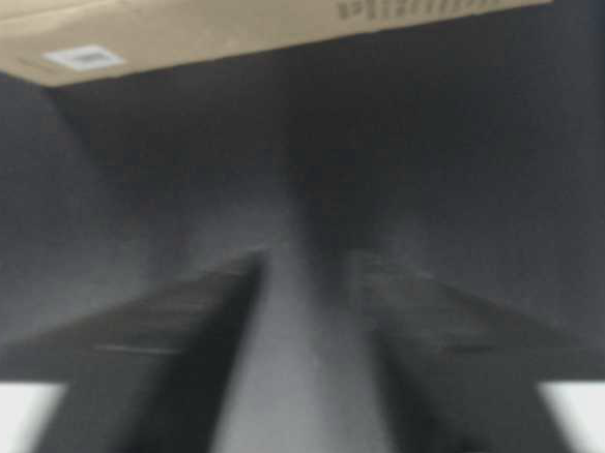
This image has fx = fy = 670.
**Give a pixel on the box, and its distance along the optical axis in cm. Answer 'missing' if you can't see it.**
232,25, 21.8cm

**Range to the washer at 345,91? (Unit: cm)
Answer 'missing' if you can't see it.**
missing

